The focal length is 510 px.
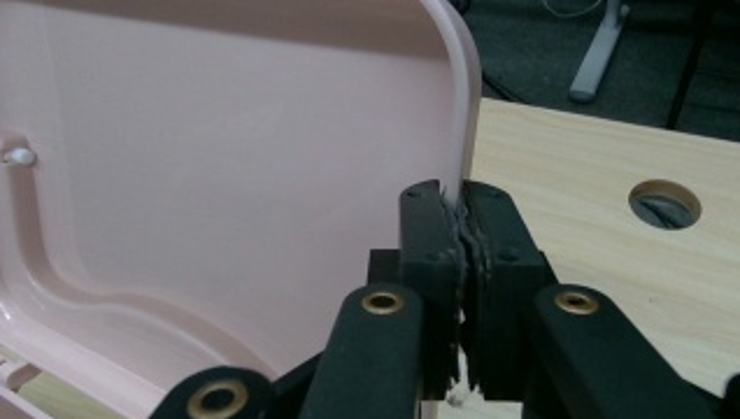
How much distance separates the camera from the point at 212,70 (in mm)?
171

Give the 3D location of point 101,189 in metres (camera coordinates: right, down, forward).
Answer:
(-0.106, -0.008, 0.207)

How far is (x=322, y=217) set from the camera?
16.5 centimetres

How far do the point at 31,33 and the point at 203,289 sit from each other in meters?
0.121

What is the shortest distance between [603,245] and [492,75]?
1283 millimetres

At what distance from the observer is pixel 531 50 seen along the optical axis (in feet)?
5.210

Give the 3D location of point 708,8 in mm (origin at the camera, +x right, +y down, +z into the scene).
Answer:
(705, -419, 983)

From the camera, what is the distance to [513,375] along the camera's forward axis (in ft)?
0.252

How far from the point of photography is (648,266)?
1.087 ft

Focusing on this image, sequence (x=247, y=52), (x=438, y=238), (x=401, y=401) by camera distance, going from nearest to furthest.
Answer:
1. (x=401, y=401)
2. (x=438, y=238)
3. (x=247, y=52)

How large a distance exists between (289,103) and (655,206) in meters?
0.325

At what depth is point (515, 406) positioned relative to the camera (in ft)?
0.953

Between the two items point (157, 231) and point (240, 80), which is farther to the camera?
point (157, 231)

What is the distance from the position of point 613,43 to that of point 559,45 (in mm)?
163

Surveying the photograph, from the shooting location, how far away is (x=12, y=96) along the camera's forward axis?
21.5 centimetres

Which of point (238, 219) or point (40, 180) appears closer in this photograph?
point (238, 219)

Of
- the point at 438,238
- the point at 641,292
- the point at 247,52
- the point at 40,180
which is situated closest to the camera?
the point at 438,238

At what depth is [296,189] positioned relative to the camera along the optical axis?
0.547ft

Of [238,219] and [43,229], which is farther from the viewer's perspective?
[43,229]

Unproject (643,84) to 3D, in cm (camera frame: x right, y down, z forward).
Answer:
(78.6, -35.8, 138.3)

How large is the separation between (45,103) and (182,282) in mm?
92

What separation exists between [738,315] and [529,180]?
169 mm

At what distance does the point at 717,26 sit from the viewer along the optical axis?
1.499 meters
